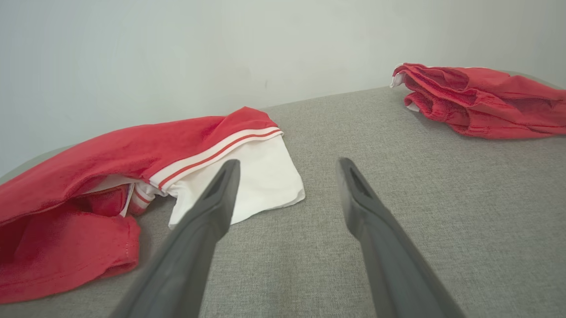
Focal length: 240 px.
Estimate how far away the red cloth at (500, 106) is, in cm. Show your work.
True size ≈ 6.5 cm
Edge pixels: (496, 138), (505, 72)
Apparent size = sqrt((505 - 496)^2 + (138 - 72)^2) = 67 px
Depth = focal length * true size / apparent size = 240 * 6.5 / 67 = 23.3 cm
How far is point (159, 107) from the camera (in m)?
0.62
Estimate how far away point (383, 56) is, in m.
0.53
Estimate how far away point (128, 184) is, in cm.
22.3
